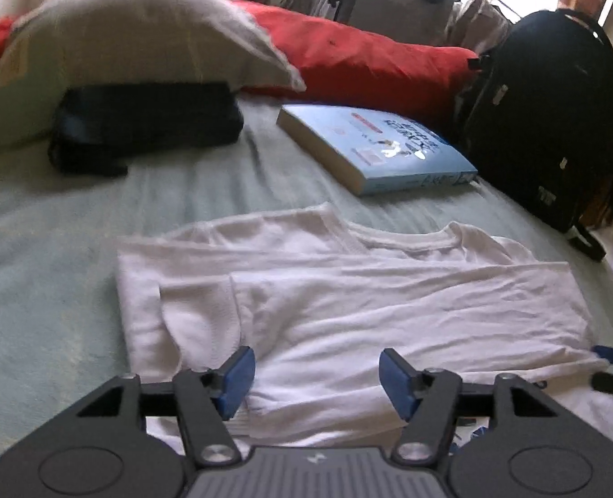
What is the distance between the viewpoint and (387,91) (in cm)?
57.5

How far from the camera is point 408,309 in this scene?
22.8 cm

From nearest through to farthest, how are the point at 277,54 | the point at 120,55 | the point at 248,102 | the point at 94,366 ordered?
the point at 94,366 → the point at 120,55 → the point at 277,54 → the point at 248,102

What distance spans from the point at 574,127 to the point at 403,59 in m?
0.386

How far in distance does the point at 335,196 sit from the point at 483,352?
199 millimetres

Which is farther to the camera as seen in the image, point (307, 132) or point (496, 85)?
point (496, 85)

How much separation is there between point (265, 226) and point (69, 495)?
0.225 metres

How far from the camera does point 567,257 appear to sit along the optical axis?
1.443ft

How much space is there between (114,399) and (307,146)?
36.1cm

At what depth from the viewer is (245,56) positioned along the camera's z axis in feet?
1.207

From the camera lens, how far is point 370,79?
559mm

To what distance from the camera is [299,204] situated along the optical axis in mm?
298

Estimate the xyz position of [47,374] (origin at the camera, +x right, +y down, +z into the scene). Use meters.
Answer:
(-0.136, 0.061, 0.126)

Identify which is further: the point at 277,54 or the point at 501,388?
the point at 277,54

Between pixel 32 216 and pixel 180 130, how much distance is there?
0.561 feet

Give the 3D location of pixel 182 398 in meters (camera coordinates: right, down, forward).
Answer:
(-0.034, 0.040, 0.080)

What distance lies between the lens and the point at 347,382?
17.1 centimetres

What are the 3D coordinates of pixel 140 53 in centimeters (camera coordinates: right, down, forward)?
(-19.3, -23.2, 30.8)

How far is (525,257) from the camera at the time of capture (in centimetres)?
32.8

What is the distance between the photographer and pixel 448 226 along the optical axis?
338 mm

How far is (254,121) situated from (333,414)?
37.2 cm

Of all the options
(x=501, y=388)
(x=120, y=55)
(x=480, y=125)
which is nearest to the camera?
(x=501, y=388)

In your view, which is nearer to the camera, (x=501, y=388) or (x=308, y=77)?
(x=501, y=388)
